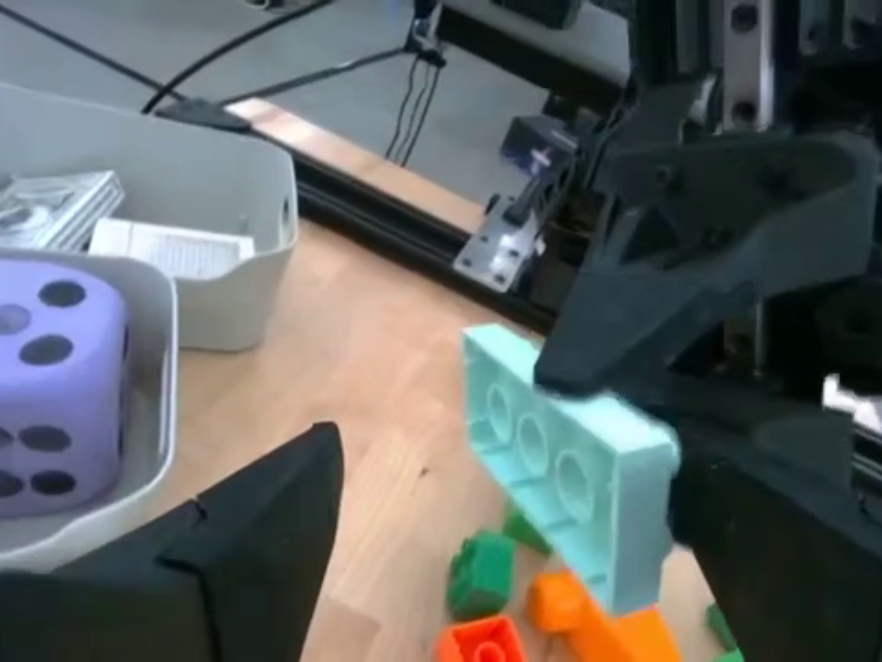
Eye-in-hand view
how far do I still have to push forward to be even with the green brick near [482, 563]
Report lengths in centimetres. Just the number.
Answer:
12.8
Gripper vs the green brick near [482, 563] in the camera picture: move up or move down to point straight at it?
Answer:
down
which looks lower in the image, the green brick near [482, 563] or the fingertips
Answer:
the green brick near [482, 563]
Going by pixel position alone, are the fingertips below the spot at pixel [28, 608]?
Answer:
no
